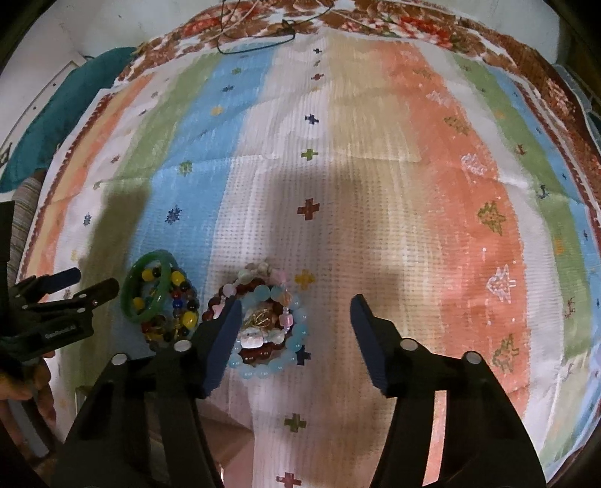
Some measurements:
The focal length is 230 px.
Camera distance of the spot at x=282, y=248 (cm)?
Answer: about 18.5cm
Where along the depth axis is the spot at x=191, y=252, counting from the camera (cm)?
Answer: about 19.6cm
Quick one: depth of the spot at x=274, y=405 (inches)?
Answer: about 5.6in
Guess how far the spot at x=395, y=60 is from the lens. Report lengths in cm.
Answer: about 29.2cm
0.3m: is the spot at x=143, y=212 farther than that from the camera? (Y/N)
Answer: N
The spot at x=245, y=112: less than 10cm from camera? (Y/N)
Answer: N
